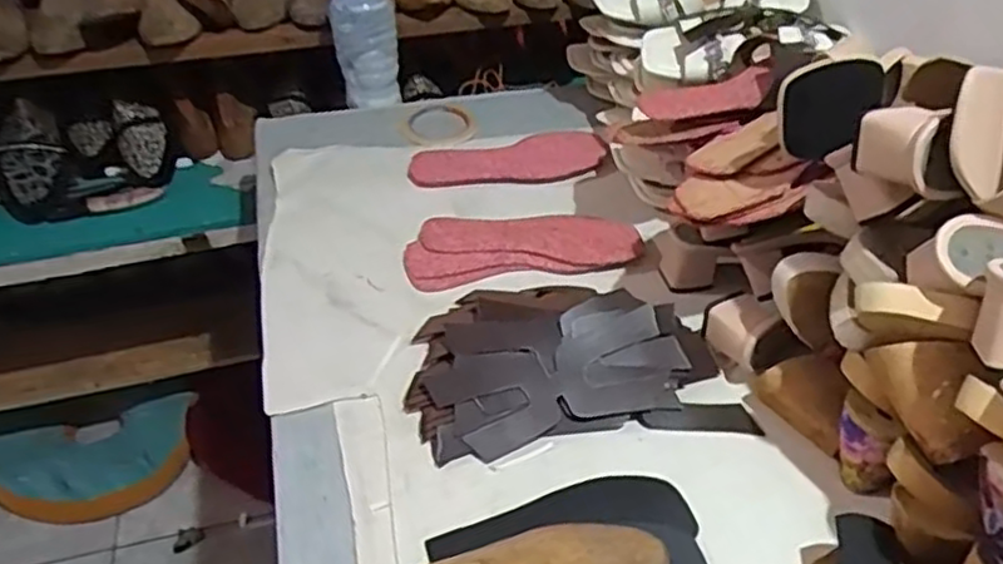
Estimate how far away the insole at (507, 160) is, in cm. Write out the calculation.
Opposite edges: (409, 178), (607, 149)
True size ≈ 24.9 cm
Apparent size = √((607 - 409)² + (178 - 149)²) = 200 px
Focal length ≈ 800 px
Depth = focal length · true size / apparent size = 800 · 24.9 / 200 = 99.6 cm
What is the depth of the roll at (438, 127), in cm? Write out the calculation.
Opposite edges: (402, 129), (474, 122)
True size ≈ 9.7 cm
Apparent size = √((474 - 402)² + (129 - 122)²) = 72 px
Depth = focal length · true size / apparent size = 800 · 9.7 / 72 = 107.8 cm
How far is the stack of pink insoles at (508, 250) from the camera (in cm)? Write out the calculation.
Opposite edges: (404, 259), (639, 231)
True size ≈ 25.8 cm
Apparent size = √((639 - 404)² + (259 - 231)²) = 237 px
Depth = focal length · true size / apparent size = 800 · 25.8 / 237 = 87.1 cm
